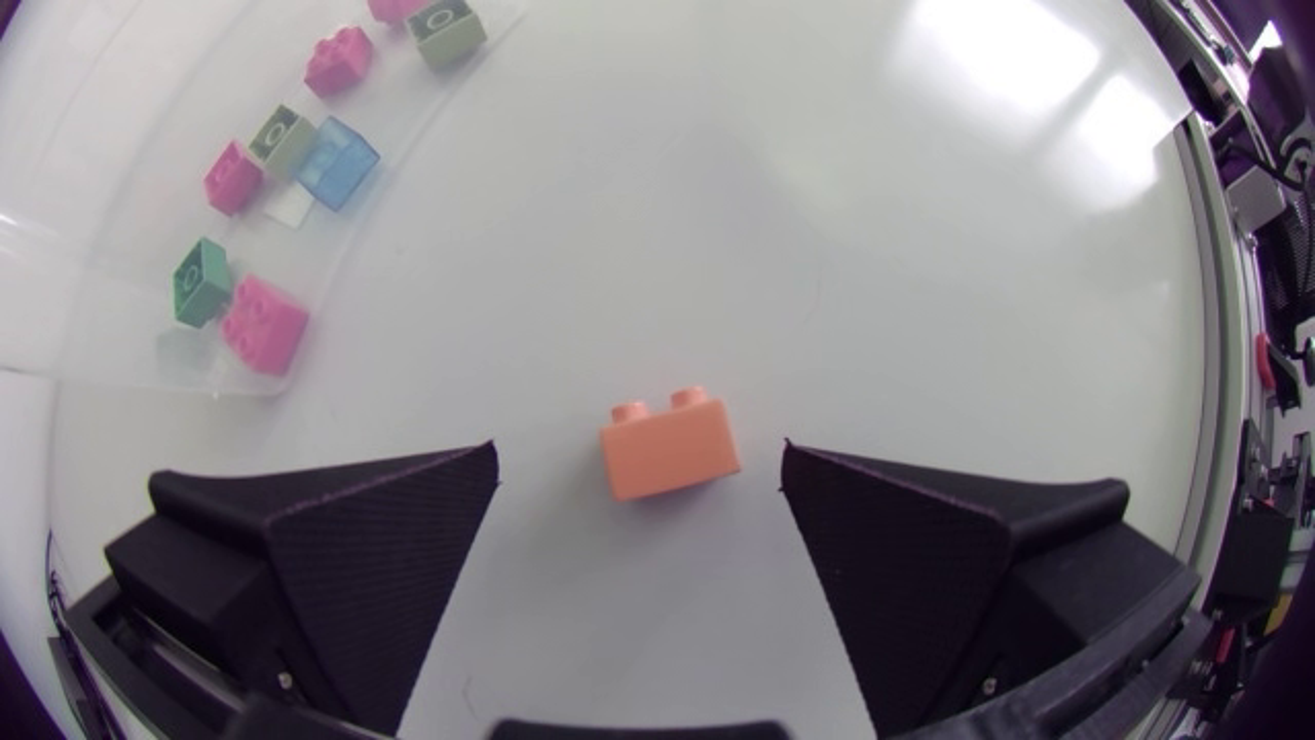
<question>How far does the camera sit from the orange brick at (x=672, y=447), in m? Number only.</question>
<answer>0.110</answer>
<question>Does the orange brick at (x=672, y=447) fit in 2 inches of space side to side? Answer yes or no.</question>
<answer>yes</answer>
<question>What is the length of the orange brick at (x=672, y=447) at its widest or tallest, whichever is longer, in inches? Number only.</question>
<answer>1.2</answer>
